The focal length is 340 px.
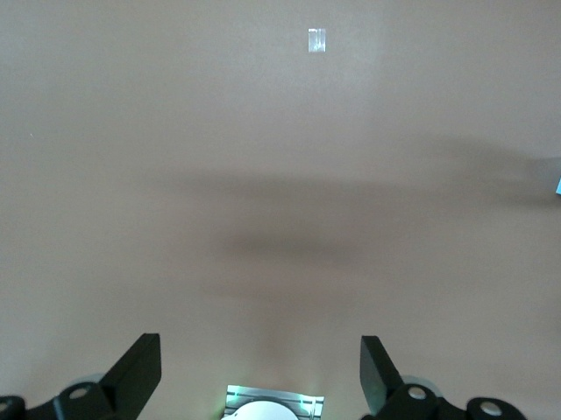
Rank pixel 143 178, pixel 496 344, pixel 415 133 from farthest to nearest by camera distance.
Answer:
pixel 496 344, pixel 143 178, pixel 415 133

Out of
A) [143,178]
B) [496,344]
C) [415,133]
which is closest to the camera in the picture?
[415,133]

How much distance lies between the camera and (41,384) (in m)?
0.72

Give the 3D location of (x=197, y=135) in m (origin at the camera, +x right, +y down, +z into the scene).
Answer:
(-0.137, -0.126, 0.542)

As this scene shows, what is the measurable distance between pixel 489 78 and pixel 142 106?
1.730 ft

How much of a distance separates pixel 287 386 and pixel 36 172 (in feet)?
2.00

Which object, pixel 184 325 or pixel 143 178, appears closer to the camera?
pixel 143 178

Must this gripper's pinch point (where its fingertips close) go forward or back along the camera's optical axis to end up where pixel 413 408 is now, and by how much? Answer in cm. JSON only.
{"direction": "back", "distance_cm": 6.7}

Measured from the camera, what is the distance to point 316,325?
636 millimetres

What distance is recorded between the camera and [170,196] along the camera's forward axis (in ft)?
1.89

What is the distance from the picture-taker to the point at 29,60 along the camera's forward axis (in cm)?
52.1

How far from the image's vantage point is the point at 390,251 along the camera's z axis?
58.4 centimetres

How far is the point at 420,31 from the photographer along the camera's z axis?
0.48 metres

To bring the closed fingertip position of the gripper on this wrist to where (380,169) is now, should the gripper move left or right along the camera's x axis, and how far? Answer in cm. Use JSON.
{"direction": "right", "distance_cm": 16.6}

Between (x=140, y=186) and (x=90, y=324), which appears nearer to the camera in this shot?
(x=140, y=186)

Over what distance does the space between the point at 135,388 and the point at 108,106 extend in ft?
1.72

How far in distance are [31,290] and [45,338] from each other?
0.11 meters

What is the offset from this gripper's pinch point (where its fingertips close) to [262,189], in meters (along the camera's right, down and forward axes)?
(-0.024, -0.103, 0.399)

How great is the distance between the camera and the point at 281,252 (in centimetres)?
59.5

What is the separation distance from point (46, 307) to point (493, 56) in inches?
34.83

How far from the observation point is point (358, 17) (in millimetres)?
480

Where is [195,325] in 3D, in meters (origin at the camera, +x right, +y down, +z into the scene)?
(-0.169, 0.216, 0.651)

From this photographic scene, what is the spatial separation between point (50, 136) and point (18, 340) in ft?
1.42

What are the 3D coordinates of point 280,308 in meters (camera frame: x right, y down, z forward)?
(-0.004, 0.176, 0.629)

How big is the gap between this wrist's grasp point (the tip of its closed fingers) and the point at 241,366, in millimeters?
569

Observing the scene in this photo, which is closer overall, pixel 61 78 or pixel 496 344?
pixel 61 78

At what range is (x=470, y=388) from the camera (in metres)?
0.66
